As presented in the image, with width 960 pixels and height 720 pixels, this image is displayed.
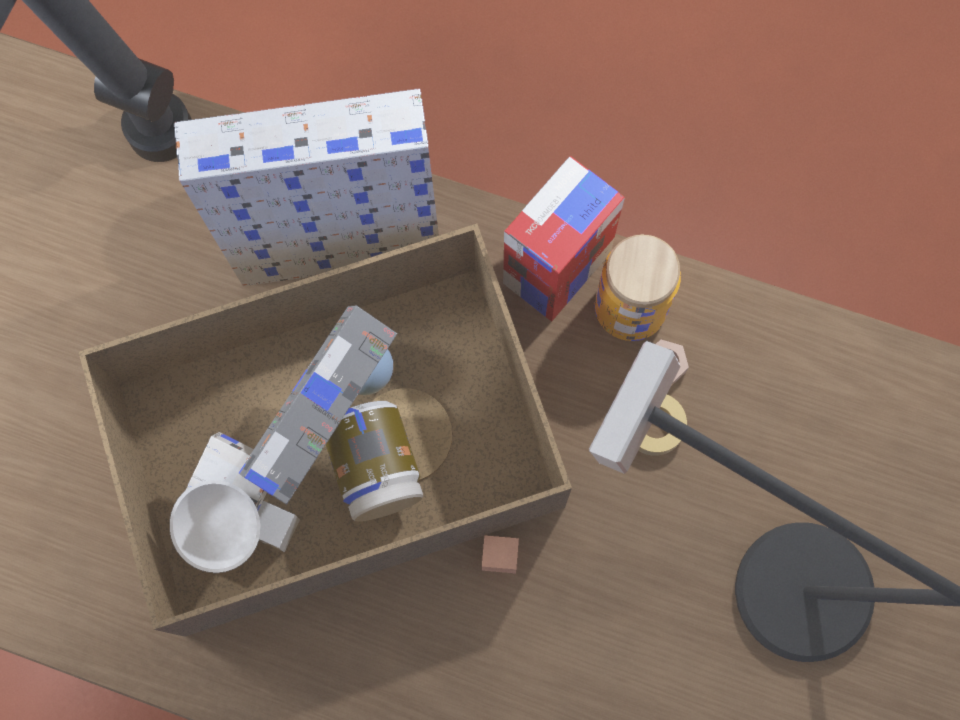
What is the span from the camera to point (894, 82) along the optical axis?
2167 mm

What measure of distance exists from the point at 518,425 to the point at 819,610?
33.1cm

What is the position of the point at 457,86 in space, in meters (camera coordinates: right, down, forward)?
(-0.037, -0.446, 2.174)

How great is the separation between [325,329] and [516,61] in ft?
3.259

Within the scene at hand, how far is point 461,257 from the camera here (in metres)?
1.292

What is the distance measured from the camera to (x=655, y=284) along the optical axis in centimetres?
121.2

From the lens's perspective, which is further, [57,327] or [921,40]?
[921,40]

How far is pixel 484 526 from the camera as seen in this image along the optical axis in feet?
3.999

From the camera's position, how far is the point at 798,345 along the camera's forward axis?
4.339 ft

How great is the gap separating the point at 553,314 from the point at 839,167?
0.998m

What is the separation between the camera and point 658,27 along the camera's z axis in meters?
2.197

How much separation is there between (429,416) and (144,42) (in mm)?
1182

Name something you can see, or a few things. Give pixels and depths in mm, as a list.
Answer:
- cube (276, 526): 1246 mm

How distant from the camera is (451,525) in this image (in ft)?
3.810

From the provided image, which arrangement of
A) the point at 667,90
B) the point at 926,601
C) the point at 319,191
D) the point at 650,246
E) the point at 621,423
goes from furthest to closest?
the point at 667,90
the point at 650,246
the point at 319,191
the point at 926,601
the point at 621,423

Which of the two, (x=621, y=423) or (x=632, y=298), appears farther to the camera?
(x=632, y=298)

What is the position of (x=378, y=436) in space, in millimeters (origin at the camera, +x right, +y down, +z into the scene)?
(-93, 70, 1222)

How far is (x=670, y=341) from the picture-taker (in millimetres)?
1325
